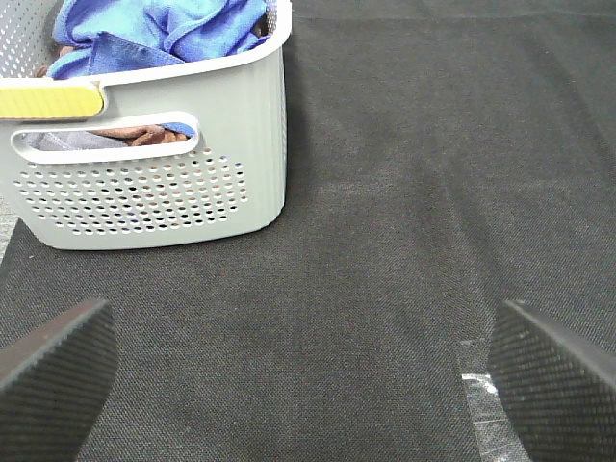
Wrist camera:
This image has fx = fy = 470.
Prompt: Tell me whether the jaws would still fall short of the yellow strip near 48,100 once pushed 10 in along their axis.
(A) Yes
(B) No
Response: B

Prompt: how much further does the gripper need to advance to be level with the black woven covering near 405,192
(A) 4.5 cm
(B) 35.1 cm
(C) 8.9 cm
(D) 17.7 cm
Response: B

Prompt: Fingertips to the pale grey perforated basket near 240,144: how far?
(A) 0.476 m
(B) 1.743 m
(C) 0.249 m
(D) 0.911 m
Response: C

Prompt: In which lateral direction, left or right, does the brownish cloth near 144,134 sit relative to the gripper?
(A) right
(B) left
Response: B

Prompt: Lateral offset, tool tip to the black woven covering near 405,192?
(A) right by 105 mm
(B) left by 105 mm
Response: A

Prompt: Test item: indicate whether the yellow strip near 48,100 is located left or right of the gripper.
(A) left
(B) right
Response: A

